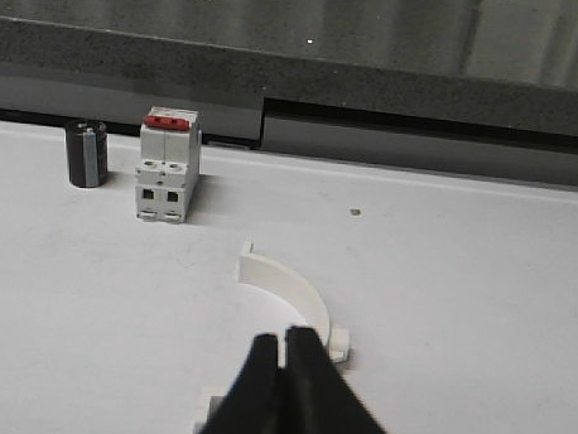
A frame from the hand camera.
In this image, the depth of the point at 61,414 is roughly 30.2 cm.
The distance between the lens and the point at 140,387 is 32.1 cm.
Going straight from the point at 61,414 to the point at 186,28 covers 35.8 cm.
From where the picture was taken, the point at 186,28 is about 54.6 cm away.
